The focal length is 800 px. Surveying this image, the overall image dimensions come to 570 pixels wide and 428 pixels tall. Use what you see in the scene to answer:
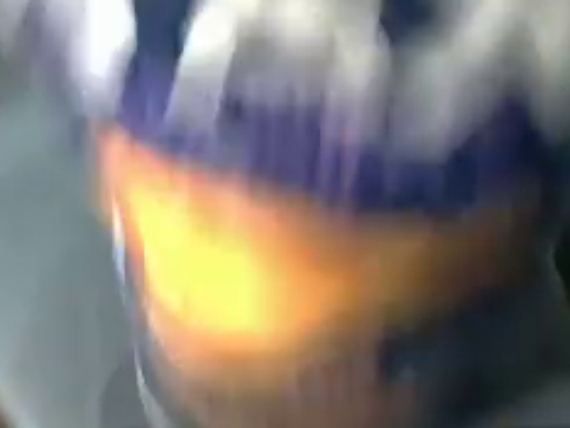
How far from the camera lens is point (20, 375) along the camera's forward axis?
0.563 feet

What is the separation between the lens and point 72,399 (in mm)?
169

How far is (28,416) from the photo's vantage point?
169 mm

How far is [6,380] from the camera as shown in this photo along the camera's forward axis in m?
0.171

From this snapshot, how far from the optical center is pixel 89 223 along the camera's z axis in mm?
190

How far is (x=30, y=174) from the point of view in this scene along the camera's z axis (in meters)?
0.197

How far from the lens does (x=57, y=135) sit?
0.204 metres
